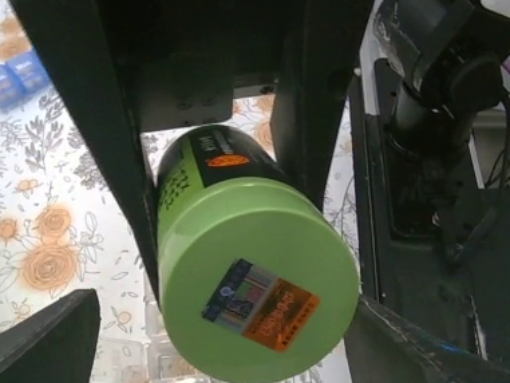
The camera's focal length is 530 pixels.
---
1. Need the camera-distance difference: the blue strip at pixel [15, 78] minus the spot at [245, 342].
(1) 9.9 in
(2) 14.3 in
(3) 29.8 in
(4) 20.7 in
2
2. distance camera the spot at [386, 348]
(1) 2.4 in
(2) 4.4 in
2
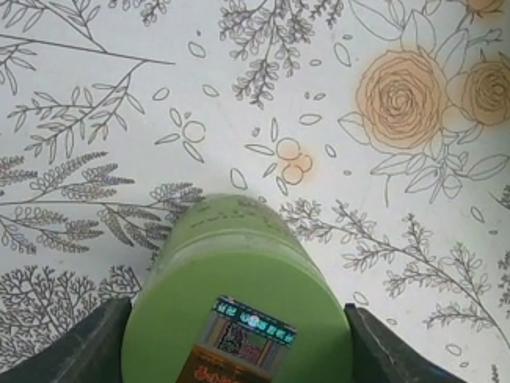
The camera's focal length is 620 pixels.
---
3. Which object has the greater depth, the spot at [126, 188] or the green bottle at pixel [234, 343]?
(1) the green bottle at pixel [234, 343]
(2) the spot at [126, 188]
2
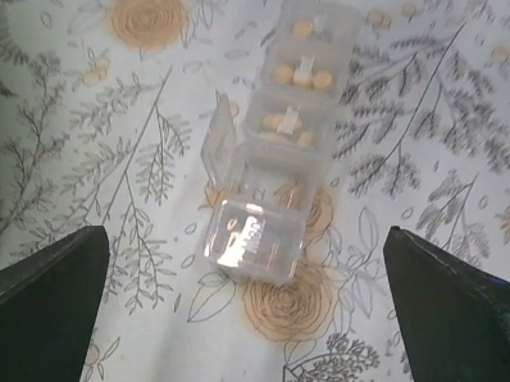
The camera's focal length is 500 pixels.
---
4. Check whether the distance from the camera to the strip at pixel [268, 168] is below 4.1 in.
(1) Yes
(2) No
2
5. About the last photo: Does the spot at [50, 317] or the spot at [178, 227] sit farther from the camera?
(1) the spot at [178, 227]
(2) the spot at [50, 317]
1
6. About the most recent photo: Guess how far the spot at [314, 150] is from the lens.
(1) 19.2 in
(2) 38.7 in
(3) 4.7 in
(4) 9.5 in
4
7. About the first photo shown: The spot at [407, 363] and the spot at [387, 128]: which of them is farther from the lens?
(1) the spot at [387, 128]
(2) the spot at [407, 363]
1
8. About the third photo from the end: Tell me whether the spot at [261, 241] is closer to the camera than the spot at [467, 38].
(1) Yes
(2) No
1
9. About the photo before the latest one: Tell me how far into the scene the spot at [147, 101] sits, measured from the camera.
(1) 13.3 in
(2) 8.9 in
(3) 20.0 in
2
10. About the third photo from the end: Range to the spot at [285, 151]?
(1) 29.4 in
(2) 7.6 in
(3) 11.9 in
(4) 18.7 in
2
